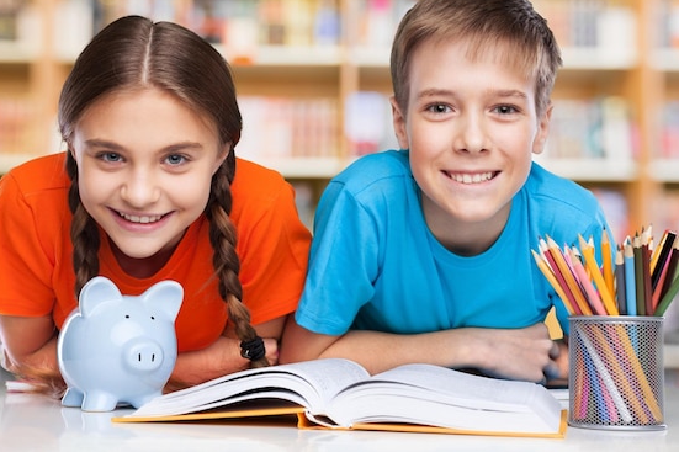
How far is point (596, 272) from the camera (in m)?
0.84
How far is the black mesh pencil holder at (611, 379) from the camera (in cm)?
81.4
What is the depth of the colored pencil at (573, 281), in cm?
85.2
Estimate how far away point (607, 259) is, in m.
0.84
